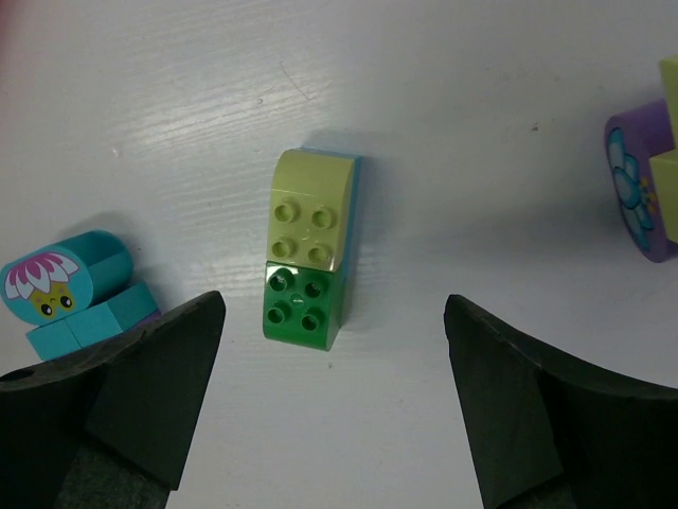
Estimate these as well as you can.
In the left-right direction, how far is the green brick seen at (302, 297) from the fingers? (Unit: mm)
15 mm to the left.
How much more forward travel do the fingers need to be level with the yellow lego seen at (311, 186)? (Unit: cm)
5.1 cm.
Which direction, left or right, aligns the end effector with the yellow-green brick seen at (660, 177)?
Right.
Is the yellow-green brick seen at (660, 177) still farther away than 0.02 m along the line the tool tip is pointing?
Yes.
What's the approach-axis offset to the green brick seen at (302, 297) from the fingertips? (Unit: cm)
2.2 cm.
